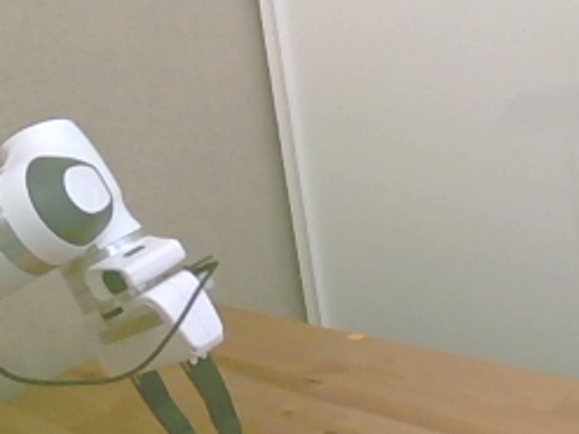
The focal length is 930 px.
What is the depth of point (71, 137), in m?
0.88
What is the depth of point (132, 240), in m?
0.89
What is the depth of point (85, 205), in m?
0.80
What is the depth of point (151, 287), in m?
0.83
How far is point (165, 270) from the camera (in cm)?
85.6
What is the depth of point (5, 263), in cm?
78.6
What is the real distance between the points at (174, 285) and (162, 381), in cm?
15.9
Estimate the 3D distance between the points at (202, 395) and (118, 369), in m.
0.13
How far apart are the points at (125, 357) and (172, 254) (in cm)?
14.5
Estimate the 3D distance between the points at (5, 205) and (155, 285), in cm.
14.7
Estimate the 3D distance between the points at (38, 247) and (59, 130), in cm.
14.1
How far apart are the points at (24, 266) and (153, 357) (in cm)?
16.3
